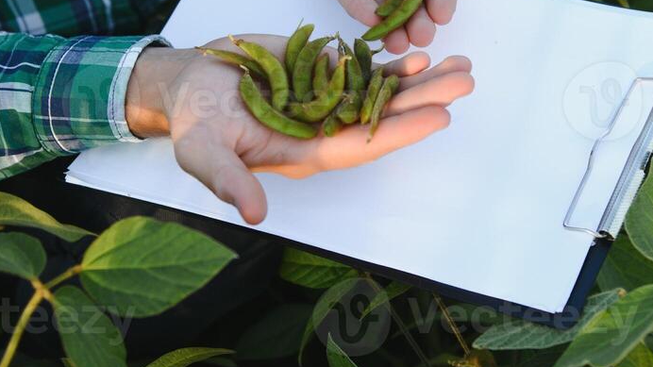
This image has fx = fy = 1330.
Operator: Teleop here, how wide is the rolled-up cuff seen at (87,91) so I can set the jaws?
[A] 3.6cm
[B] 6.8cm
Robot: B
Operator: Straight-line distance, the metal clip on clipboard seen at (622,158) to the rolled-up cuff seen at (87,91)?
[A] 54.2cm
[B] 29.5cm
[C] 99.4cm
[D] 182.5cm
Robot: B
